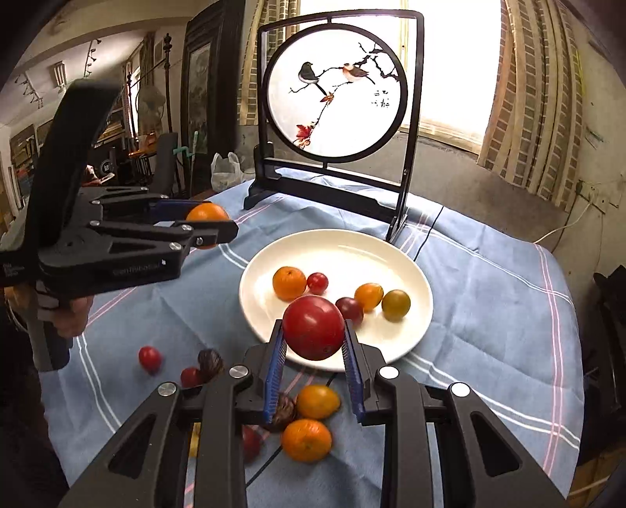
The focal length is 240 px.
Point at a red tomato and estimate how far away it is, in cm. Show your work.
Position in the image: (314, 327)
Opposite edges: (288, 346), (338, 309)
Apparent span = sqrt((338 - 288)**2 + (346 - 309)**2) = 62 px
Physical span ~ 2.9 cm
Depth = focal length * physical span / apparent span = 240 * 2.9 / 62 = 11.2 cm
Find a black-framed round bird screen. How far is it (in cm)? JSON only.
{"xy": [337, 117], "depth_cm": 39.4}
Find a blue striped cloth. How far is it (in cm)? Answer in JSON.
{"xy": [489, 304], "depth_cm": 31.6}
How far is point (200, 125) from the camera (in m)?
1.369
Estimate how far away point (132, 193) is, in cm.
15.3
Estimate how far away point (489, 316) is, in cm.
29.9
